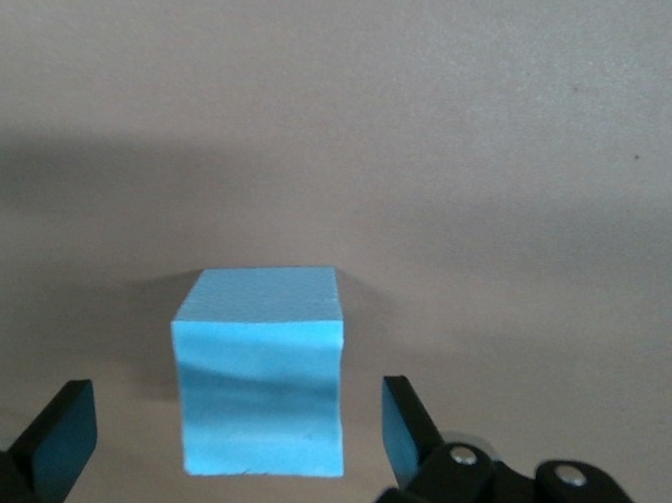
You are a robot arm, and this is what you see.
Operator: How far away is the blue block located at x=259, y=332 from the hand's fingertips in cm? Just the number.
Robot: 2.3
